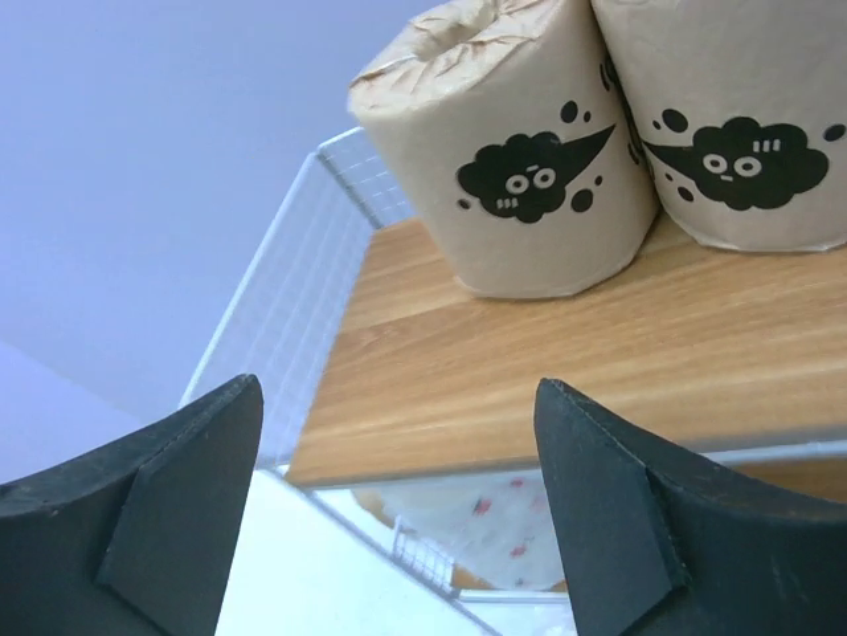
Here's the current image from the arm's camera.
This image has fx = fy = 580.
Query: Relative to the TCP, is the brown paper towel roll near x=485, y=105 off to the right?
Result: Yes.
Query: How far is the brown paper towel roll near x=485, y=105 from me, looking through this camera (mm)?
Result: 196
